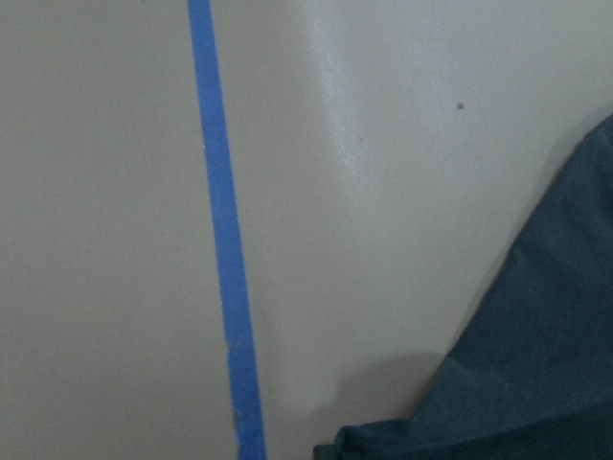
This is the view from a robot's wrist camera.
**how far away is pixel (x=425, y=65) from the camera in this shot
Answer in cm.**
22.2 cm.

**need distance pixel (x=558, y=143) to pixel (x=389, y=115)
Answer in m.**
0.093 m.

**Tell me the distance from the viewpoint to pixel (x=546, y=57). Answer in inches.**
9.6 in.

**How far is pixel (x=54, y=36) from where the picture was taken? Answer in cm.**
18.1 cm.

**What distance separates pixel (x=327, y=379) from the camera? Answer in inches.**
6.6 in.

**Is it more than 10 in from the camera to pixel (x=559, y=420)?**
No.

